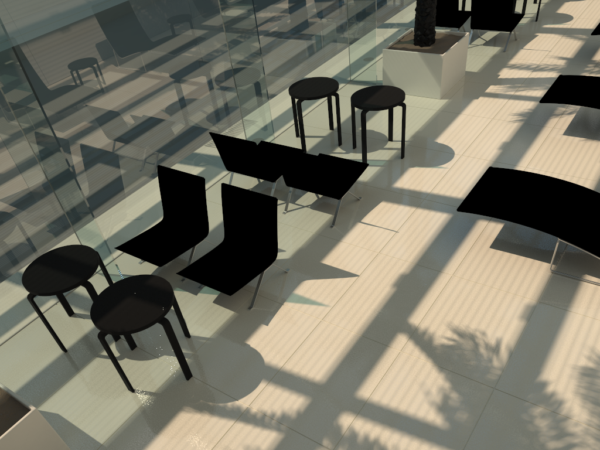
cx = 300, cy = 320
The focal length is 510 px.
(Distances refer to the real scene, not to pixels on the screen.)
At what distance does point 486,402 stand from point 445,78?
19.0 feet

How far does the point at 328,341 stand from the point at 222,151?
298cm

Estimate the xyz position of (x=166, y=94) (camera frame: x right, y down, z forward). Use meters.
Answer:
(-1.51, -2.54, 5.75)

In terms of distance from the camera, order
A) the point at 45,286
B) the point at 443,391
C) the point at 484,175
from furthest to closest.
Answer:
the point at 484,175, the point at 45,286, the point at 443,391

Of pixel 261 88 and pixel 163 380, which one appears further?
pixel 261 88

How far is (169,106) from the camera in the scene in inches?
230

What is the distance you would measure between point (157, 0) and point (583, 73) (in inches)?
256

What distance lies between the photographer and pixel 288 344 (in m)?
4.68

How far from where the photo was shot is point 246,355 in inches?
183

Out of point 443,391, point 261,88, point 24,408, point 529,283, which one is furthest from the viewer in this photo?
point 261,88

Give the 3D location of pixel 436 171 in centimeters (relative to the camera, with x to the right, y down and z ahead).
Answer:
(172, -188, 647)

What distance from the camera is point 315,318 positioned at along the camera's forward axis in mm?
4873

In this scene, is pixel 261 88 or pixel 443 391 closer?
pixel 443 391

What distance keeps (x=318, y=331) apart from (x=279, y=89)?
14.2 ft

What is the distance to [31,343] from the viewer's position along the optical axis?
200 inches

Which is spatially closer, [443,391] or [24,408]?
[24,408]

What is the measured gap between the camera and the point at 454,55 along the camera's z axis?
307 inches

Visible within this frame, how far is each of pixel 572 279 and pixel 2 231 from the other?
5369 mm

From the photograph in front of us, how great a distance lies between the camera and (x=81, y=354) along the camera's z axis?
4.90 m

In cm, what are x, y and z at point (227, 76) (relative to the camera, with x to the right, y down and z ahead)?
(-92, -306, 642)

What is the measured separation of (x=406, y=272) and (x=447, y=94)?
4364mm

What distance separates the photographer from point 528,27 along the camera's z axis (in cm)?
965

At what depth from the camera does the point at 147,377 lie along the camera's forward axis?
4600 millimetres
